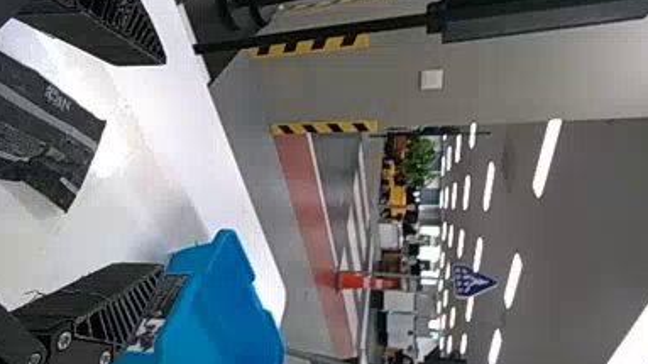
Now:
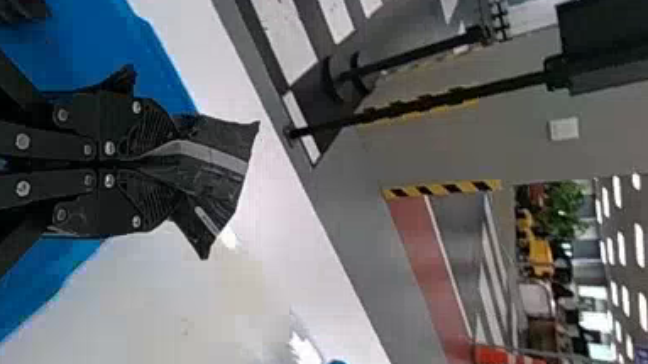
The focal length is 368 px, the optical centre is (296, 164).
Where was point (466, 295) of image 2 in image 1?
[336, 230]
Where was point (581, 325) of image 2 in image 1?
[418, 257]
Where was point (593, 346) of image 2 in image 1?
[424, 272]
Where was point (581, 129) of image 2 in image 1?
[444, 81]
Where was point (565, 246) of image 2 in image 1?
[416, 194]
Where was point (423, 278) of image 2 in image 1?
[301, 213]
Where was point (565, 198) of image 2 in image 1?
[421, 153]
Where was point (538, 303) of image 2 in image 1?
[391, 239]
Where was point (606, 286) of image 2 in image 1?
[439, 226]
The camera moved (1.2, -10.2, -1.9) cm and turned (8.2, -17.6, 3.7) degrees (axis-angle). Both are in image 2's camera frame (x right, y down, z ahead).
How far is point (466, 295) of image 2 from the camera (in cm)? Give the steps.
Same point in image 1: (336, 230)
Lens distortion: small
Corrected for the turn = (336, 230) rotated by (-8.2, 17.6, -3.7) degrees = (469, 288)
Disparity in y = 288 - 295 = -7 px, too small to triangulate
Depth ≈ 459.1 cm
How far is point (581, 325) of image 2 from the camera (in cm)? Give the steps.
Same point in image 1: (418, 257)
Lens distortion: small
Corrected for the turn = (418, 257) rotated by (-8.2, 17.6, -3.7) degrees = (584, 324)
Disparity in x = 584 - 581 = 3 px, too small to triangulate
Depth ≈ 823.0 cm
